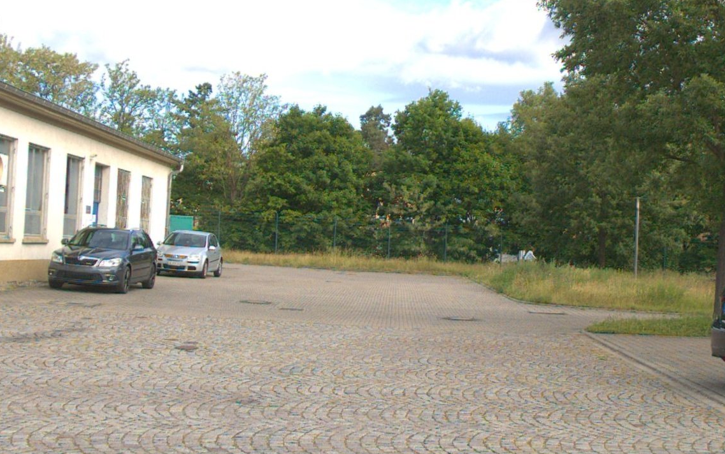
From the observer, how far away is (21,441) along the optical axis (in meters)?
7.32

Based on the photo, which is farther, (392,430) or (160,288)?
(160,288)

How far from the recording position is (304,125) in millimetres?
69015

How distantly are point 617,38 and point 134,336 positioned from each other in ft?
31.3

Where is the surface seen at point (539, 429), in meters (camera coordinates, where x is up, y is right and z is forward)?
(-1.60, 1.47, 8.48)

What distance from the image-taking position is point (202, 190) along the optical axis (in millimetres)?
73168

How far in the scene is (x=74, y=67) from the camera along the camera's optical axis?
67657 mm

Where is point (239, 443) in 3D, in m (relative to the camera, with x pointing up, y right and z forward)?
(-1.49, -0.89, 7.46)

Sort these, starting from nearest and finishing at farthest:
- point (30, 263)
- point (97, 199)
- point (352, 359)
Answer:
point (352, 359) → point (30, 263) → point (97, 199)

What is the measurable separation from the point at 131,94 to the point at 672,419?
203ft

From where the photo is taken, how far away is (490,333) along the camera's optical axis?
17.2m

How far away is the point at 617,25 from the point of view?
16883 mm

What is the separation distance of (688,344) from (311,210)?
172 feet

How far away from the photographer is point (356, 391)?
1015 cm

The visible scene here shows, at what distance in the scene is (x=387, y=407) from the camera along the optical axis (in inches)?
364

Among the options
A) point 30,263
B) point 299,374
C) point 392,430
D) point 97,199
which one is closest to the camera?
point 392,430

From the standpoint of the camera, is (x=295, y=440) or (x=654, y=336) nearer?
(x=295, y=440)

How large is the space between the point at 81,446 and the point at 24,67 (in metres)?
64.5

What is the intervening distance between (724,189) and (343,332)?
7628 millimetres

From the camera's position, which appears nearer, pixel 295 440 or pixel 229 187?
pixel 295 440

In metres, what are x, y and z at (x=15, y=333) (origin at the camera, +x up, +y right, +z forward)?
(-1.38, -4.72, 14.16)

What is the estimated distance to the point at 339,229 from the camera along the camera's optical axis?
2675 inches

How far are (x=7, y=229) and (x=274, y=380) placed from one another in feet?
51.8
